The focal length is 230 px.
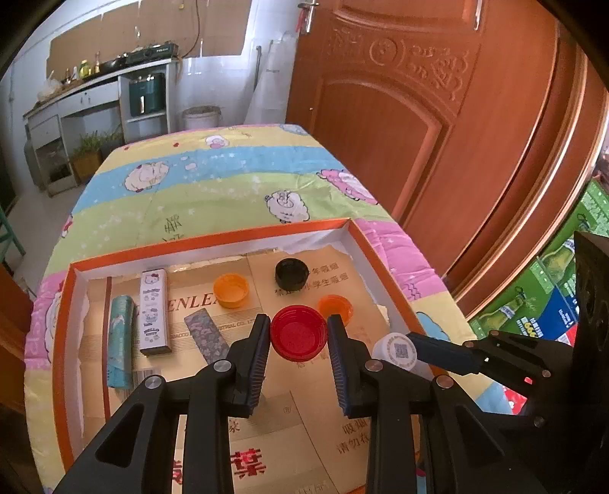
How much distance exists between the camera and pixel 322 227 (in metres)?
0.240

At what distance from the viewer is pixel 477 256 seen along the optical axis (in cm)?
48.1

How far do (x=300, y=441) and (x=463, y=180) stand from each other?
57.1 cm

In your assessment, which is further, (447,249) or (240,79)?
(240,79)

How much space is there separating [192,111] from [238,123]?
1.558 ft

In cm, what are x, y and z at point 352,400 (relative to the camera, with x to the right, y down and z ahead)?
(1.7, 4.6, 6.6)

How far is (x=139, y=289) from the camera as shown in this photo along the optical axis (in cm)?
18.2

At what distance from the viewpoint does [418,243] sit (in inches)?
23.78

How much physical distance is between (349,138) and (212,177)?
0.522 m

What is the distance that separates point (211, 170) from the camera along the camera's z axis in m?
0.338

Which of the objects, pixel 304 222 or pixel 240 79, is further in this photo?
pixel 240 79

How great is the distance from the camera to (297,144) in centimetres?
45.3

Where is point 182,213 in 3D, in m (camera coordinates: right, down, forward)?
(-0.146, -0.058, 0.262)

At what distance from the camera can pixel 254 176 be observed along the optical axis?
1.110ft

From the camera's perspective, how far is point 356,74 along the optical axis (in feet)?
1.721

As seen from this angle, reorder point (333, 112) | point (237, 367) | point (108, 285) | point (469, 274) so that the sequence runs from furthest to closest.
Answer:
1. point (333, 112)
2. point (469, 274)
3. point (108, 285)
4. point (237, 367)

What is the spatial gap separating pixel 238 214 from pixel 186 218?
66 millimetres
